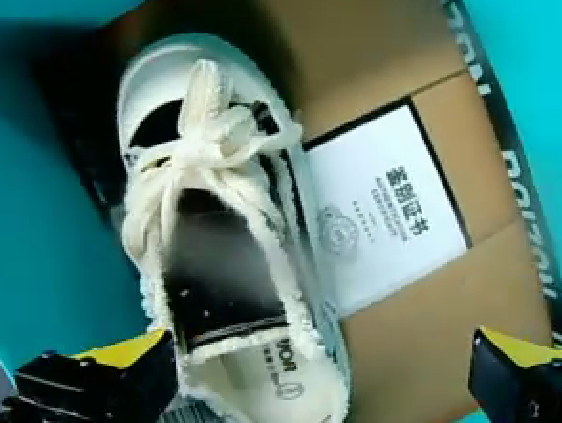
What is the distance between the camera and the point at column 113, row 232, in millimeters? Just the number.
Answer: 237
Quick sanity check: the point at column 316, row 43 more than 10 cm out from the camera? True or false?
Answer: true
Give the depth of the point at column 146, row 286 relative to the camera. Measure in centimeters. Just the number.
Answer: 17.1
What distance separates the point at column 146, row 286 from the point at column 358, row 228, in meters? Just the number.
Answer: 0.145
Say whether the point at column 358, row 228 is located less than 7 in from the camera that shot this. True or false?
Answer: false
